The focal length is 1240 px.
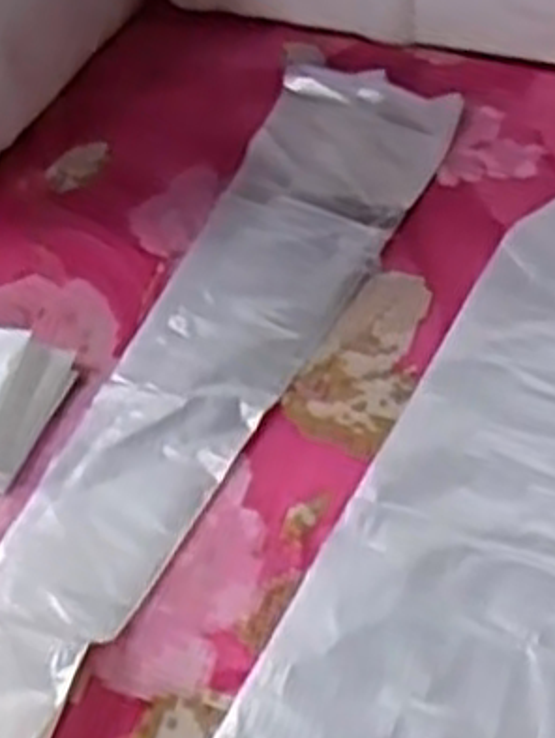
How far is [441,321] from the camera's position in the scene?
517 millimetres

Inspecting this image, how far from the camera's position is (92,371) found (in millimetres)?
514

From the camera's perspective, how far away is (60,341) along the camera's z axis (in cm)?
52.2

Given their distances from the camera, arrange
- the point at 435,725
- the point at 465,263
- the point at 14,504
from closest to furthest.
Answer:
the point at 435,725, the point at 14,504, the point at 465,263

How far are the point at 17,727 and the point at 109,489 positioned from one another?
97 mm

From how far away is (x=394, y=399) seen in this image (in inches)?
19.40

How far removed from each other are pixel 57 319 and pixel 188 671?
0.175m

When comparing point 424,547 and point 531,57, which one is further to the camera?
point 531,57

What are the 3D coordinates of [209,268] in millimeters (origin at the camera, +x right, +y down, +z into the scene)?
(-30, -44, 537)

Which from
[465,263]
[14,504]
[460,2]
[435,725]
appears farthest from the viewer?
[460,2]

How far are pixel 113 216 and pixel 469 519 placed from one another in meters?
0.228

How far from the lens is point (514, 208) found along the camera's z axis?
561 millimetres

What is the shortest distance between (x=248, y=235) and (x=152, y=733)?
0.222m

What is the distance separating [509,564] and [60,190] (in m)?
0.282

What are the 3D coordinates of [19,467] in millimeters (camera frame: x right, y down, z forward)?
(-98, 37, 480)

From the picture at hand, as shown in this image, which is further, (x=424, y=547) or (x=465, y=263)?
(x=465, y=263)

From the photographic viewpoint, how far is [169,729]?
41.2 centimetres

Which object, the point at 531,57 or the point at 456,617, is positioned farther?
the point at 531,57

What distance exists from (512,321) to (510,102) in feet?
0.488

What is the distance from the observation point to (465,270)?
534 mm

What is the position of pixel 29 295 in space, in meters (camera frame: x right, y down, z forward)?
(-0.109, -0.033, 0.545)

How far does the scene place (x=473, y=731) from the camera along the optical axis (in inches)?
15.87

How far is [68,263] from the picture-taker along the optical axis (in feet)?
1.822
